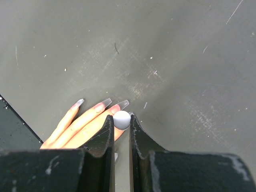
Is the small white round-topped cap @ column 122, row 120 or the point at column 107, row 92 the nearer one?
It's the small white round-topped cap @ column 122, row 120.
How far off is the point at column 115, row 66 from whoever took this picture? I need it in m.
Approximately 0.185 m.
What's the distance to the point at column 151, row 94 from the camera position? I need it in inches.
Somewhere near 7.0 in.
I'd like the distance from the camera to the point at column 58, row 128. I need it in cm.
It's 19.9 cm away.
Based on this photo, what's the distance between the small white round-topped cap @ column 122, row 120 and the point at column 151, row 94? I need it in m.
Around 0.062 m, point to point.
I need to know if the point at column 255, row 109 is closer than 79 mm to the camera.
no
